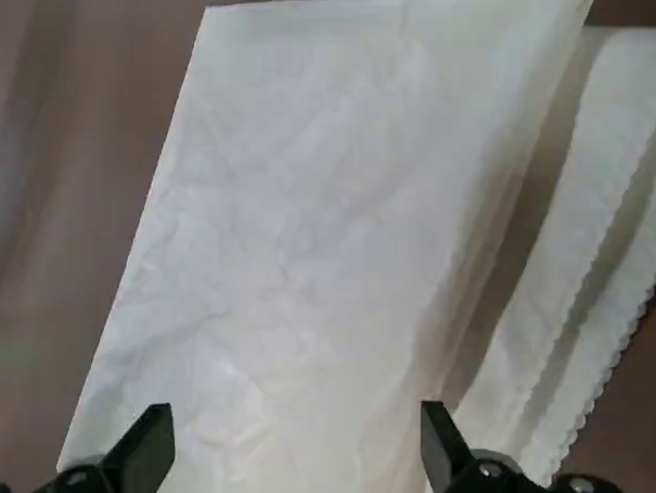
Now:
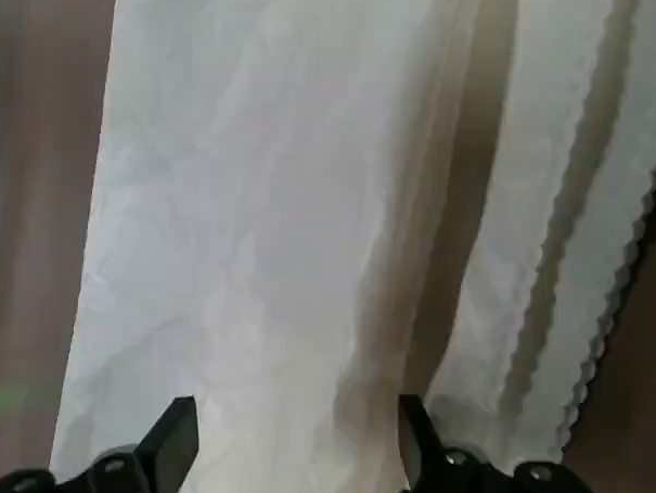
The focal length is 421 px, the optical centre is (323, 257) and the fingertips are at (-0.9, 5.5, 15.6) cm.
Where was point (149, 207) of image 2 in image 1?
[210, 209]
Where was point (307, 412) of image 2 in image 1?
[349, 411]
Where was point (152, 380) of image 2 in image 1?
[191, 363]
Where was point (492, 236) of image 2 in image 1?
[529, 293]
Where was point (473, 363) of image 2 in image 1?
[498, 390]
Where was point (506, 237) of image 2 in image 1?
[541, 298]
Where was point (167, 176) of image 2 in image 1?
[234, 185]
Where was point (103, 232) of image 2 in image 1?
[158, 222]
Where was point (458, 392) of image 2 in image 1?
[482, 410]
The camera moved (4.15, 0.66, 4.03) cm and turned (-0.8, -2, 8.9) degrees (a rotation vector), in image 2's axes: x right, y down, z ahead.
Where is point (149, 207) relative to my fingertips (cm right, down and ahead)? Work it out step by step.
In image 1: (210, 209)
Lens distortion: small
Without the rotation = (210, 209) rotated by (0.8, 2, -8.9) degrees = (219, 220)
Shift in x = 219 - 149 = 70 px
Pixels from centre = 219 - 323 = -104 px
Depth = (focal length * move right - pixels from centre * move ahead) / shift = (421 * 4.15 - (-104) * 4.03) / 70 = (1747.15 - (-419.12)) / 70 = 2166.27 / 70 = 30.9 cm
Right of the camera = (x - centre x) * depth / focal length = (149 - 323) * 30.9 / 421 = -12.8 cm
Down from the camera = (y - centre y) * depth / focal length = (207 - 257) * 30.9 / 421 = -3.7 cm
Offset = (right, down, depth) - fingertips = (-12.8, -3.7, 30.9) - (-0.9, 5.5, 15.6) = (-11.9, -9.2, 15.3) cm
Would closing now pinch that exact spot? no
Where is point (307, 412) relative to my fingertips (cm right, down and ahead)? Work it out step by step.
In image 1: (349, 411)
Lens distortion: small
Without the rotation = (349, 411) rotated by (0.8, 2, -8.9) degrees = (387, 398)
Shift in x = 387 - 307 = 80 px
Pixels from centre = 387 - 323 = 64 px
Depth = (focal length * move right - pixels from centre * move ahead) / shift = (421 * 4.15 - 64 * 4.03) / 80 = (1747.15 - 257.92) / 80 = 1489.23 / 80 = 18.6 cm
Right of the camera = (x - centre x) * depth / focal length = (307 - 323) * 18.6 / 421 = -0.7 cm
Down from the camera = (y - centre y) * depth / focal length = (412 - 257) * 18.6 / 421 = 6.8 cm
Offset = (right, down, depth) - fingertips = (-0.7, 6.8, 18.6) - (-0.9, 5.5, 15.6) = (0.2, 1.3, 3.0) cm
Would closing now pinch that exact spot? no
